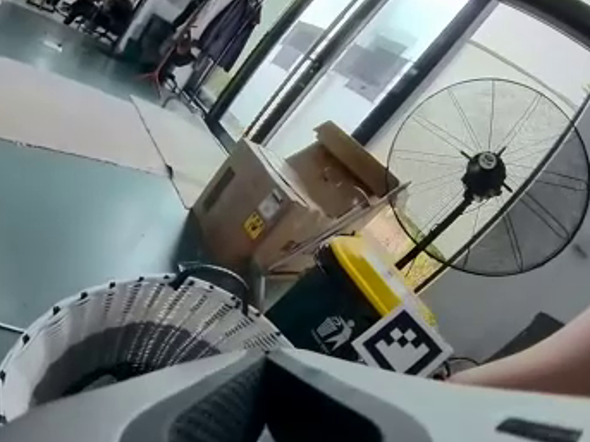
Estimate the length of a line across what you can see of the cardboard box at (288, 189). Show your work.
True span ≈ 87.5 cm
Edges: (201, 228), (368, 154)
Apparent span = sqrt((368 - 201)^2 + (228 - 154)^2) = 183 px
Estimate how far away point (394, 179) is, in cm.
107.7
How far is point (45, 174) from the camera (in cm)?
82.2
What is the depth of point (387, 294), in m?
0.582
